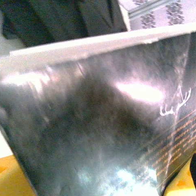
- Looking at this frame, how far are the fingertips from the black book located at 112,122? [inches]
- 1.6 in
